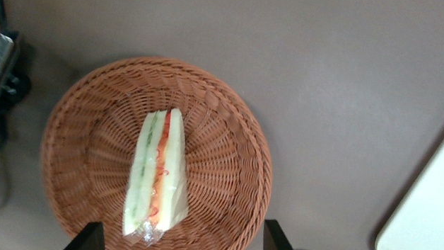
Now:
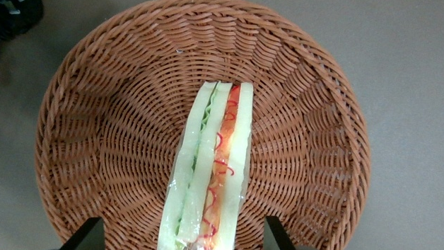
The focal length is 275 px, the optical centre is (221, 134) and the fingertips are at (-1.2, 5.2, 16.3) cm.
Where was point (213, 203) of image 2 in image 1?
[155, 195]
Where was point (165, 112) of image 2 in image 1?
[128, 138]
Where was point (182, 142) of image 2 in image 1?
[134, 158]
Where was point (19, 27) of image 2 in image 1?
[16, 98]
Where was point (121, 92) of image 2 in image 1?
[95, 130]
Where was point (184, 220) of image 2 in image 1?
[138, 208]
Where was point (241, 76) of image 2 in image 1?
[174, 103]
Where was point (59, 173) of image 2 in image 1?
[63, 194]
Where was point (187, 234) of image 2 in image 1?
[140, 216]
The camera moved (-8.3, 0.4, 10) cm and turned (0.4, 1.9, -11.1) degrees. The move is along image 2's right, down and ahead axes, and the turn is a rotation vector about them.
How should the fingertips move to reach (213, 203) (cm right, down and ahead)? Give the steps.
In image 1: (155, 195)
Lens distortion: small
Without the rotation = (155, 195) rotated by (-0.4, -1.9, 11.1) degrees = (134, 183)
Parallax in x = 134 − 213 = -79 px
Pixels from centre = 134 − 221 = -87 px
Depth = (focal length × move right − pixels from centre × move ahead) / parallax = (275 × (-8.3) − (-87) × 10) / (-79) = (-2282.5 − (-870)) / (-79) = -1412.5 / (-79) = 17.9 cm
Right of the camera = (x − centre x) × depth / focal length = (213 − 221) × 17.9 / 275 = -0.5 cm
Down from the camera = (y − centre y) × depth / focal length = (203 − 134) × 17.9 / 275 = 4.5 cm
From the fingertips = (right, down, depth) − fingertips = (-0.5, 4.5, 17.9) − (-1.2, 5.2, 16.3) = (0.7, -0.7, 1.6) cm
Would closing now pinch that exact spot? no
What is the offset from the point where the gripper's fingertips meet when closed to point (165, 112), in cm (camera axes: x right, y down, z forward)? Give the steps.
In image 1: (128, 138)
Lens distortion: small
Without the rotation = (128, 138) rotated by (-0.4, -1.9, 11.1) degrees = (119, 121)
Parallax in x = 119 − 165 = -46 px
Pixels from centre = 119 − 221 = -102 px
Depth = (focal length × move right − pixels from centre × move ahead) / parallax = (275 × (-8.3) − (-102) × 10) / (-46) = (-2282.5 − (-1020)) / (-46) = -1262.5 / (-46) = 27.4 cm
Right of the camera = (x − centre x) × depth / focal length = (165 − 221) × 27.4 / 275 = -5.6 cm
Down from the camera = (y − centre y) × depth / focal length = (112 − 134) × 27.4 / 275 = -2.2 cm
From the fingertips = (right, down, depth) − fingertips = (-5.6, -2.2, 27.4) − (-1.2, 5.2, 16.3) = (-4.4, -7.4, 11.1) cm
Would closing now pinch that exact spot? no
